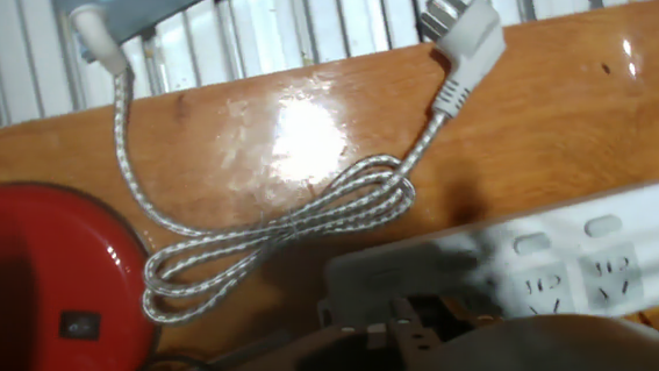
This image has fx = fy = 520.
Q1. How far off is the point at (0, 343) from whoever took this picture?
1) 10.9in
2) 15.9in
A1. 1)

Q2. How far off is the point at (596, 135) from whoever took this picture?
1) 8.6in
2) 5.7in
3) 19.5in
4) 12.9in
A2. 4)

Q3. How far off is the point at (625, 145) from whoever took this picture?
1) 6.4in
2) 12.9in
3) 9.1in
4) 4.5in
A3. 2)

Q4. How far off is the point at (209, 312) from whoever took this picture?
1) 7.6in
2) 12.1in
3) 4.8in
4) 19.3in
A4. 2)

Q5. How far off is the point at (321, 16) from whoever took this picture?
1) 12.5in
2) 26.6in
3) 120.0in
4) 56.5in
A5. 1)

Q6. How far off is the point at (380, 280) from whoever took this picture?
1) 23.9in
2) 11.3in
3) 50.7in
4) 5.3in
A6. 2)

